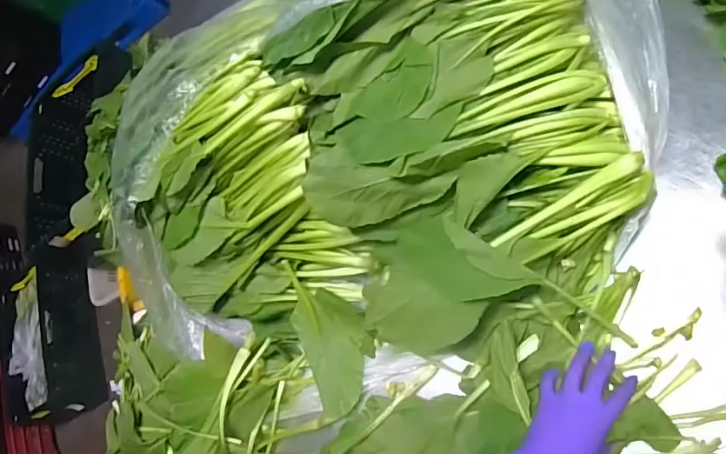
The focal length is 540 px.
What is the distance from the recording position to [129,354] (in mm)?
990

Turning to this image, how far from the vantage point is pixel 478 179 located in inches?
19.10

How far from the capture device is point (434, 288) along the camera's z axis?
48.3 cm

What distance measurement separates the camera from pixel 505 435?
0.472 metres

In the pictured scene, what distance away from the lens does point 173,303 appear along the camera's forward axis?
0.706 m

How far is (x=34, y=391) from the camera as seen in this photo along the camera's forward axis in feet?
5.909

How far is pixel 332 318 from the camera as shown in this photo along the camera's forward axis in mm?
612

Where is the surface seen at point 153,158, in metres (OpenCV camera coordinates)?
(-0.233, -0.087, 0.572)

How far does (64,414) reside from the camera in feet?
6.125

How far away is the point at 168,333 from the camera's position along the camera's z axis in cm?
71.7
